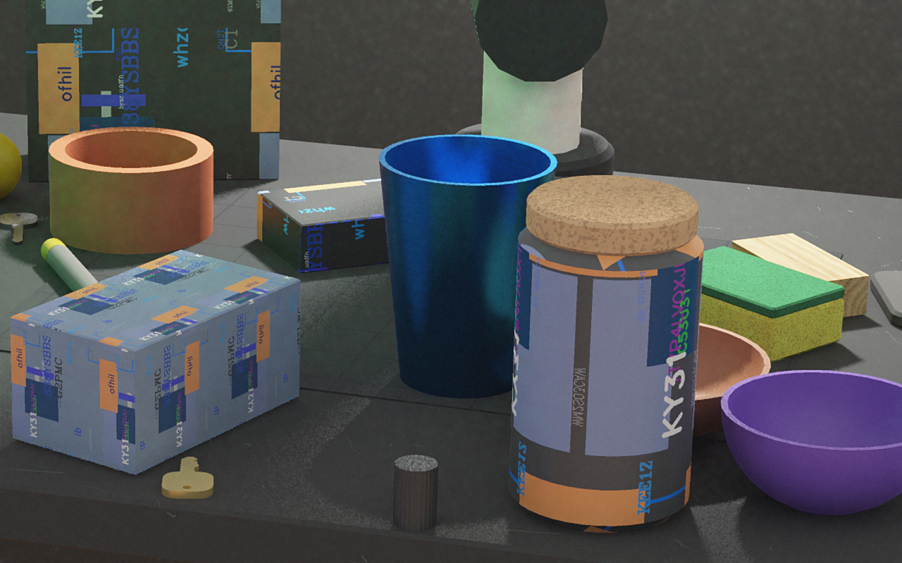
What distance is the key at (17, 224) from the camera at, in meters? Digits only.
1.72
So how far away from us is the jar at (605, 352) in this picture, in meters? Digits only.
1.30
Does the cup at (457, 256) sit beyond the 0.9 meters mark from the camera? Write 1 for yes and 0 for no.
1
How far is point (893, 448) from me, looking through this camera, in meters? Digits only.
1.32
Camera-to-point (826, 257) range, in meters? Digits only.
1.64
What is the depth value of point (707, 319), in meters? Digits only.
1.57
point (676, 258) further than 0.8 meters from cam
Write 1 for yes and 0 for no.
1
